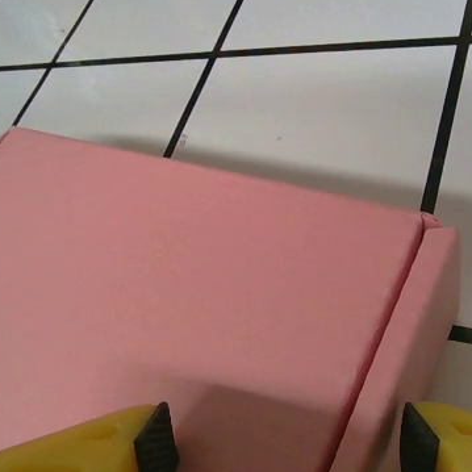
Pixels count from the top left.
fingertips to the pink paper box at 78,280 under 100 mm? Yep.
